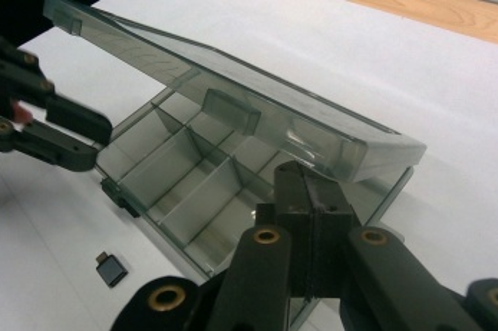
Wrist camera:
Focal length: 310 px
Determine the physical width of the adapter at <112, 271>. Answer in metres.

Roughly 0.015 metres

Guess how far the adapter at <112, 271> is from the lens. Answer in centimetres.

Roughly 21.4 centimetres

